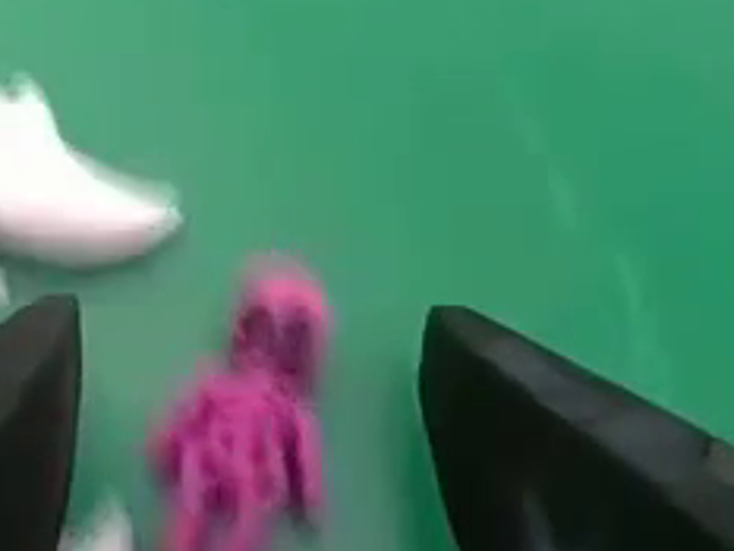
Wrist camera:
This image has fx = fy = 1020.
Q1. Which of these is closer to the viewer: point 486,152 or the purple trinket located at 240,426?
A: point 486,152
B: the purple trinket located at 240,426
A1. B

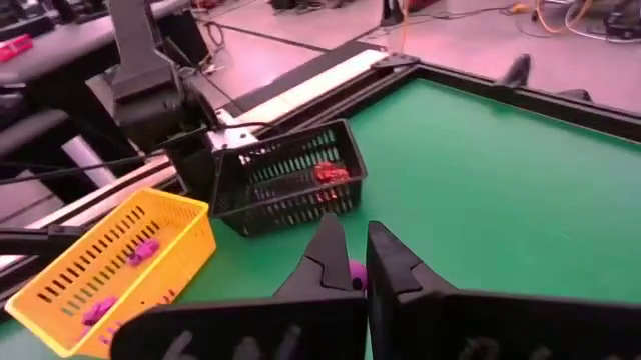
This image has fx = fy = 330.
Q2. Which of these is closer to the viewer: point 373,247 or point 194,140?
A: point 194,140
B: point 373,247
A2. B

